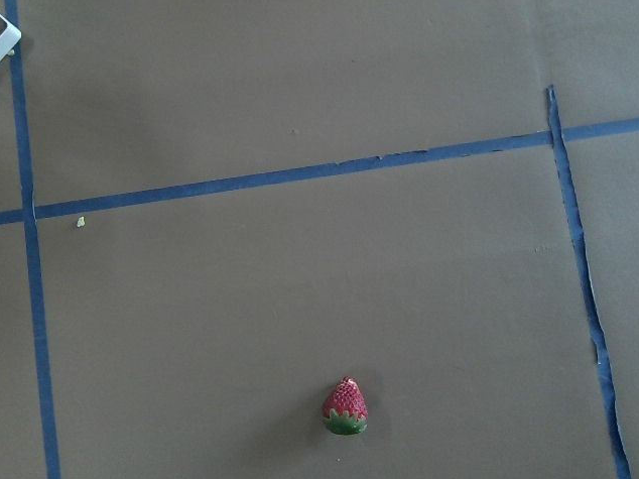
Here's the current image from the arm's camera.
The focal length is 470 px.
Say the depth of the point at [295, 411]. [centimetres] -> 33.4 centimetres
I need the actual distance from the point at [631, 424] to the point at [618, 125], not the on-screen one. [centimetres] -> 21.7 centimetres
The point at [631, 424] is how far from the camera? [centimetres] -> 33.0 centimetres
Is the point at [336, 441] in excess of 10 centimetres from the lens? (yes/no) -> yes
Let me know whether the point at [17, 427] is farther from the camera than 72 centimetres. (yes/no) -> no
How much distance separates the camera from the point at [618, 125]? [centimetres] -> 35.0 centimetres
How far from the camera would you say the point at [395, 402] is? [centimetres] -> 33.4 centimetres
